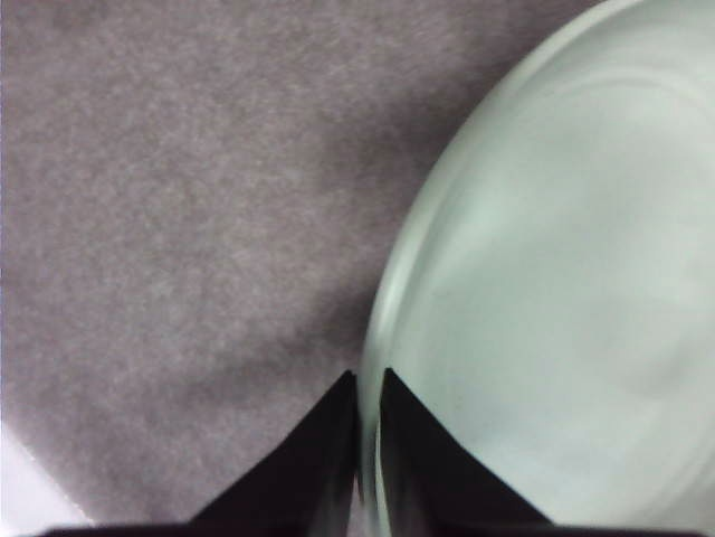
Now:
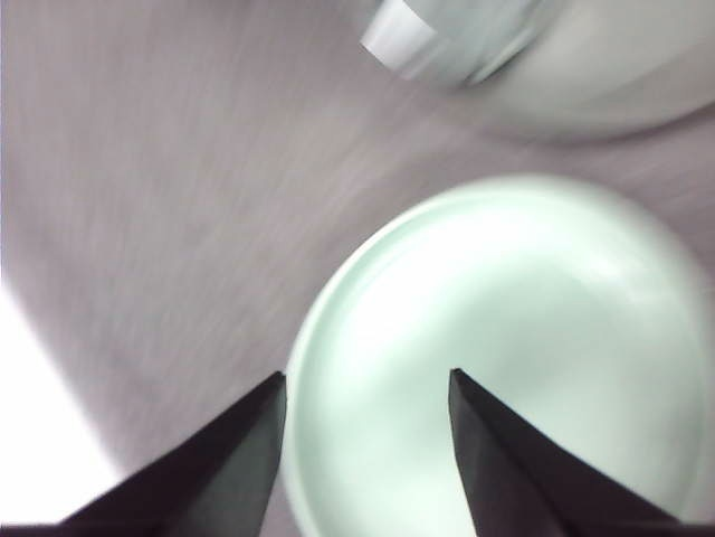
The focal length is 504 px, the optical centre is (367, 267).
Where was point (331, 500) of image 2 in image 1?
hidden
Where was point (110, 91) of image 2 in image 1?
out of view
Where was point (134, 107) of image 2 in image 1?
out of view
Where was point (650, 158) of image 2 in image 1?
out of view
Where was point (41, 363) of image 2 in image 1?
out of view
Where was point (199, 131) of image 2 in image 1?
out of view
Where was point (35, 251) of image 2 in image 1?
out of view
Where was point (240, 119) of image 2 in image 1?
out of view
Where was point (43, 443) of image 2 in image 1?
out of view
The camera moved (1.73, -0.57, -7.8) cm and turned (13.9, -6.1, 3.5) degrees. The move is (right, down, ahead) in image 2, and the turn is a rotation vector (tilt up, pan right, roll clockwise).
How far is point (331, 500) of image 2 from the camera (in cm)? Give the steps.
Match in image 1: hidden, so can't triangulate
Depth by eye ≈ 23.1 cm
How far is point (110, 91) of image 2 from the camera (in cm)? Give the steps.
Match in image 1: out of view, so can't triangulate
Depth by eye ≈ 22.1 cm
